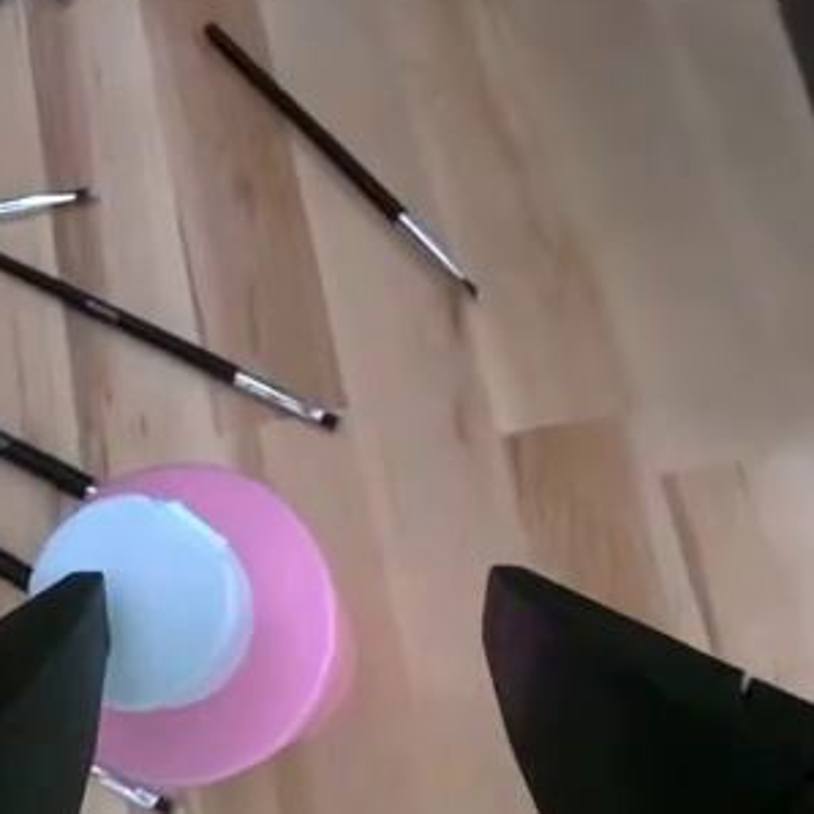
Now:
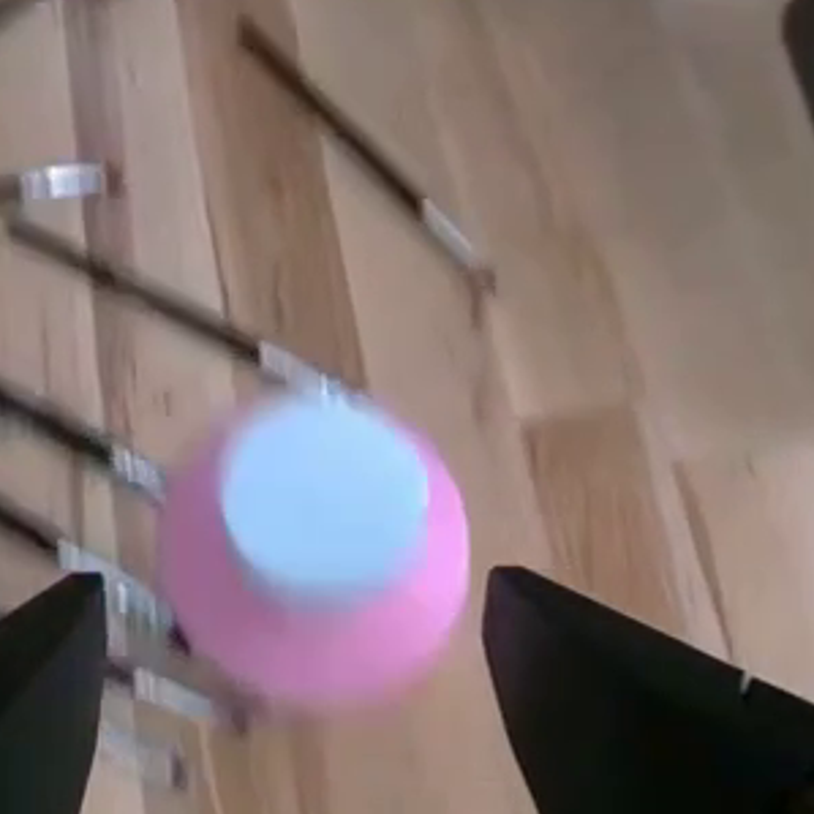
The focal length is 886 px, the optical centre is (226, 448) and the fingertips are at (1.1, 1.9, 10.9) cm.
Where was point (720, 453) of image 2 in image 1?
[711, 463]
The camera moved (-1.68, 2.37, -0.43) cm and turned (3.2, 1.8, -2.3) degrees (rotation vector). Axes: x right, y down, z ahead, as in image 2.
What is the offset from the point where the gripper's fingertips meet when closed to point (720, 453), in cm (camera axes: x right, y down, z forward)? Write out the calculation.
In image 1: (711, 463)
Lens distortion: small
Without the rotation = (711, 463) rotated by (-3.2, -1.8, 2.3) degrees = (675, 531)
Parallax in y = 531 - 453 = 78 px
Pixels from centre = 531 - 448 = 83 px
Depth = (focal length * move down - pixels from centre * move ahead) / parallax = (886 * 2.37 - 83 * (-0.43)) / 78 = (2099.82 - (-35.69)) / 78 = 2135.51 / 78 = 27.4 cm
Right of the camera = (x - centre x) * depth / focal length = (720 - 226) * 27.4 / 886 = 15.3 cm
Down from the camera = (y - centre y) * depth / focal length = (453 - 448) * 27.4 / 886 = 0.2 cm
Offset = (right, down, depth) - fingertips = (15.3, 0.2, 27.4) - (1.1, 1.9, 10.9) = (14.2, -1.7, 16.5) cm
Would closing now pinch that exact spot? no
